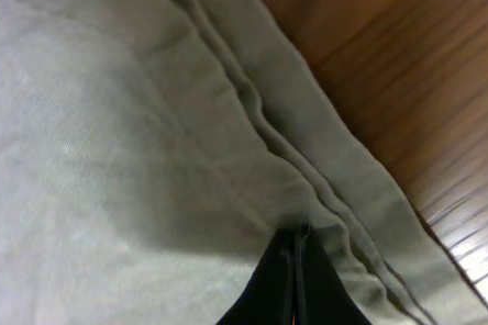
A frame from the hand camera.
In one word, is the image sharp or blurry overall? Blurry
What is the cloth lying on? The cloth is lying on a brown wooden surface.
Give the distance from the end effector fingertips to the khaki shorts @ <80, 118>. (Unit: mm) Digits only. 69
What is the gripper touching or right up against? Greyish-beige fabric
